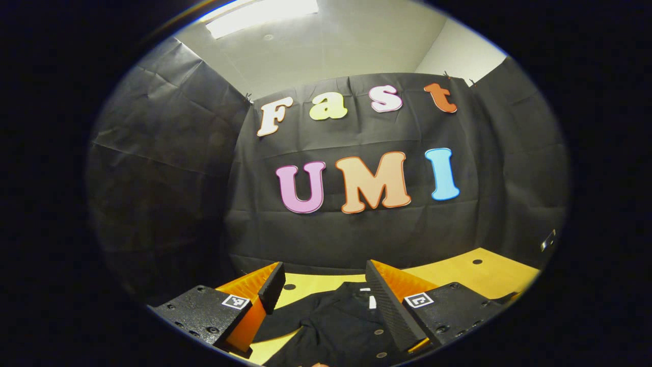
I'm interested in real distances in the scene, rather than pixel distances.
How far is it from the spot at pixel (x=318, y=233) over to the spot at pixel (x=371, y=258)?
0.303 metres
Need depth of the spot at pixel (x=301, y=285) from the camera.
0.528 metres
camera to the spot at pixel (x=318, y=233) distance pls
0.778 metres
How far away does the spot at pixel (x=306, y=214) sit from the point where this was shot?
0.806 metres
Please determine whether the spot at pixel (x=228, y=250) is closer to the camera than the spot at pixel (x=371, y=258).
No
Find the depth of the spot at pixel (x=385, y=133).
0.718 metres
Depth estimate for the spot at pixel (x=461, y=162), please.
0.590 metres
